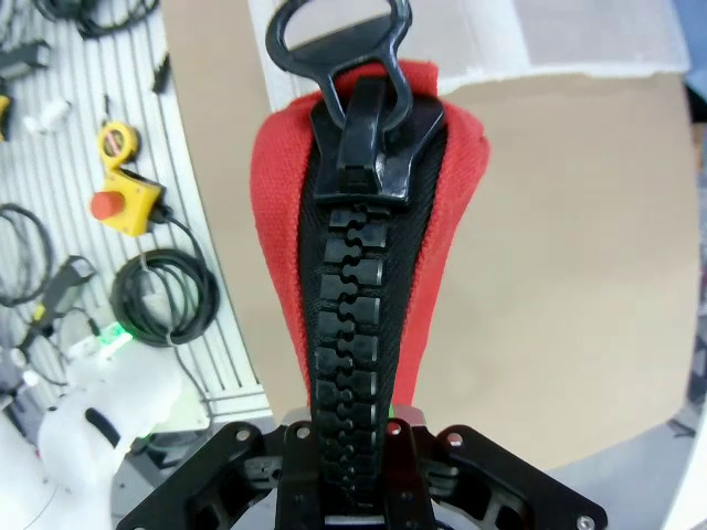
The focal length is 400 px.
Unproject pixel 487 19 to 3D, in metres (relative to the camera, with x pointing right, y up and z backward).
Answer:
(0.123, 0.233, -0.304)

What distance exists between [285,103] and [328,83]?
24.8 cm

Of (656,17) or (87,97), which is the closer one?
(656,17)

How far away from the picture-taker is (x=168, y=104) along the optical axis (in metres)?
0.496

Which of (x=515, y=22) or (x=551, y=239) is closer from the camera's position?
(x=515, y=22)

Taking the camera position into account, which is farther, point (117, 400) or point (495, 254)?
point (117, 400)

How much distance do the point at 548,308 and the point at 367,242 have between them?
40.6 cm

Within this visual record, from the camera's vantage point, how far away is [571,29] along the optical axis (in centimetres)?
33.3

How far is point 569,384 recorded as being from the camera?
0.445 metres

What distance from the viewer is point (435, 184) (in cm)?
8.6

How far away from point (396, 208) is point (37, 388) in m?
0.879

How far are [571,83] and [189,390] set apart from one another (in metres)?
0.670

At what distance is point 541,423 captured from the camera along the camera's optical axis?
46.1 centimetres

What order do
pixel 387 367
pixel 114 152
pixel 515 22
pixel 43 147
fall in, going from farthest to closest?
pixel 43 147, pixel 114 152, pixel 515 22, pixel 387 367

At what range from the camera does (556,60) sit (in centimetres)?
34.4

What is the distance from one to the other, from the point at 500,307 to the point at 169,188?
467 millimetres

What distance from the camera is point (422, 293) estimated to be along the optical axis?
96 millimetres

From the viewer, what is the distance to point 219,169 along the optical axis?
1.268 ft

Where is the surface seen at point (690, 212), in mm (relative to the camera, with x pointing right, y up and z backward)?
(434, 77, -383)

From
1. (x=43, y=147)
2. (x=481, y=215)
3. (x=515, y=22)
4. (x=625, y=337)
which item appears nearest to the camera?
(x=515, y=22)

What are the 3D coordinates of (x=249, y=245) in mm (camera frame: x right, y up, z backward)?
(-109, 28, -407)

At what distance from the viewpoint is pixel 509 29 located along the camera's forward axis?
27.7 cm

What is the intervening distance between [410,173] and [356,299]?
0.028m
